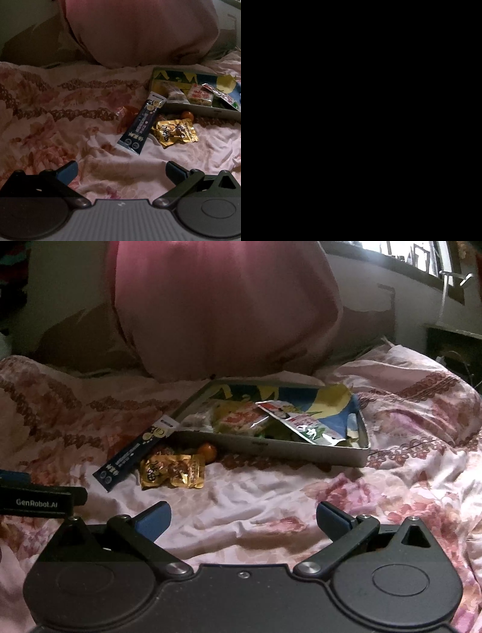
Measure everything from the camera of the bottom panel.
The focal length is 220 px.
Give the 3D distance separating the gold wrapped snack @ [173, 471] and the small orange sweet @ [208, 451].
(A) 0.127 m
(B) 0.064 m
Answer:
B
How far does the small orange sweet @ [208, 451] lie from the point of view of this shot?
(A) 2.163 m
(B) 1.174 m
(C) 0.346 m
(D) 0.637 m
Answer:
C
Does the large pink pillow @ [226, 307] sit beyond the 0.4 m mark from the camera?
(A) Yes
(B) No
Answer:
A
